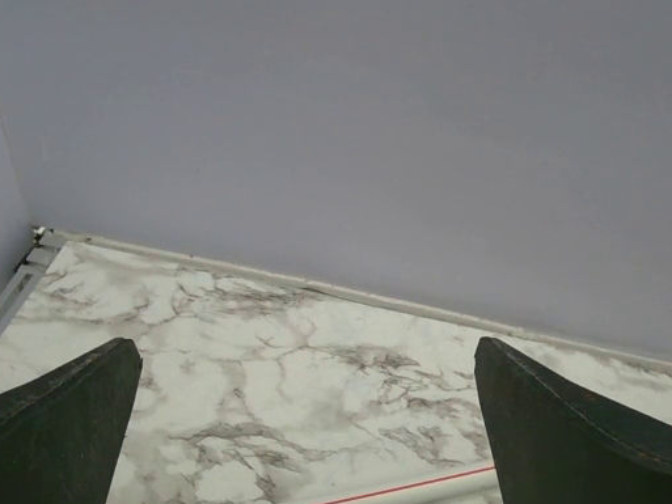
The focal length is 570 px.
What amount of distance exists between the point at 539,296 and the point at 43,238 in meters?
0.571

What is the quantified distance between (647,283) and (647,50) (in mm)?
276

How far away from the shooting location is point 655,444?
78 mm

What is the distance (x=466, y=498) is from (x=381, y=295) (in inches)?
9.59

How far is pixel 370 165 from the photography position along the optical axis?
579mm

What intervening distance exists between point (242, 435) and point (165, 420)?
72 mm

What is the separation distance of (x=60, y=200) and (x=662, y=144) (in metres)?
0.650

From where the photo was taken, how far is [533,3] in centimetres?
44.5

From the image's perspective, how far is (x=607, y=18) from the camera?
1.455 ft

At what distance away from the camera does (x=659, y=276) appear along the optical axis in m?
0.615

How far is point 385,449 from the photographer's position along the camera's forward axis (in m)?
0.522

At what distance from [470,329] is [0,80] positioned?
22.04 inches

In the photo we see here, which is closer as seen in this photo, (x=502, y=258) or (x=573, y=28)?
(x=573, y=28)

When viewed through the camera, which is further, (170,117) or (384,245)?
(384,245)

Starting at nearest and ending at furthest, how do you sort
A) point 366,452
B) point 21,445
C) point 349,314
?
point 21,445, point 366,452, point 349,314

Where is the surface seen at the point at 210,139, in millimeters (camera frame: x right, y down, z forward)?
(-130, -115, 587)

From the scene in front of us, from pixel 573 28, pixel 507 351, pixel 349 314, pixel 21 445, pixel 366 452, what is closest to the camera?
pixel 21 445

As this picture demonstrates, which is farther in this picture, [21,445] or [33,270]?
[33,270]

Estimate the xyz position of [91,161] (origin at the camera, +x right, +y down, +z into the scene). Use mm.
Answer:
(-273, -100, 631)

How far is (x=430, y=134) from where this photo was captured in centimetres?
54.2

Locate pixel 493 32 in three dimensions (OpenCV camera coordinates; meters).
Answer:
(0.127, -0.178, 0.466)

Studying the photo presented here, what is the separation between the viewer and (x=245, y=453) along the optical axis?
499mm

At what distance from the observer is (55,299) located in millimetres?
579
